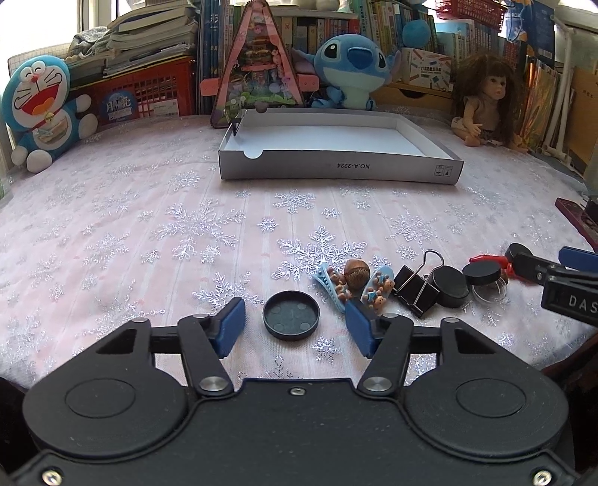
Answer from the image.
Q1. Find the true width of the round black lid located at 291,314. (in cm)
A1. approximately 3.4 cm

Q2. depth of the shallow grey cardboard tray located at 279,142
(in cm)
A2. approximately 40.3 cm

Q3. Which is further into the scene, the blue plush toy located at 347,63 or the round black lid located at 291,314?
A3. the blue plush toy

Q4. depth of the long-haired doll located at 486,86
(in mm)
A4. approximately 457 mm

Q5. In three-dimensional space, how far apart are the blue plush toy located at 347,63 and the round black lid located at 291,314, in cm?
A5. approximately 46.1 cm

